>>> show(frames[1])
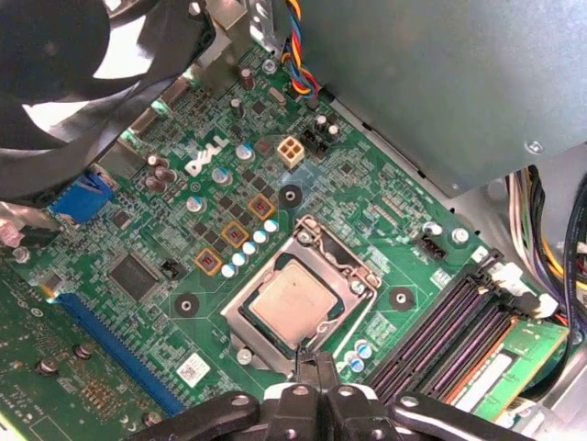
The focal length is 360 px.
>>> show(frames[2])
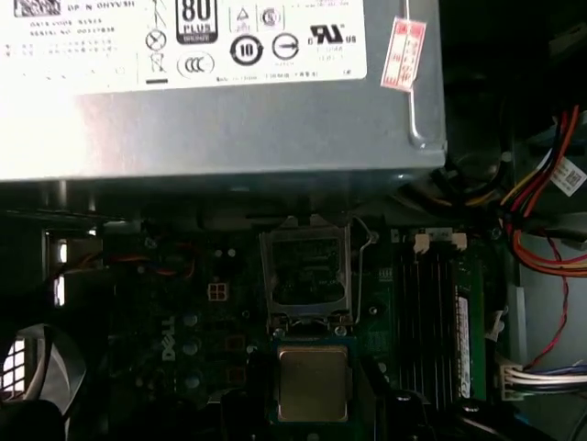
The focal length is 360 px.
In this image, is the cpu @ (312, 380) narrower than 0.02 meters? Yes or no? no
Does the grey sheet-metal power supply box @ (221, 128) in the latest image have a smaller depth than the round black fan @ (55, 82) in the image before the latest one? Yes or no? yes
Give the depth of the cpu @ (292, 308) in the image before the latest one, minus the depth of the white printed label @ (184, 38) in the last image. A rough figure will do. 0.10 meters
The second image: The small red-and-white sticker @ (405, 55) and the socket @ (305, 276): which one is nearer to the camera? the small red-and-white sticker
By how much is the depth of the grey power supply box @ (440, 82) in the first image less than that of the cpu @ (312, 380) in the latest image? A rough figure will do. 0.02 meters
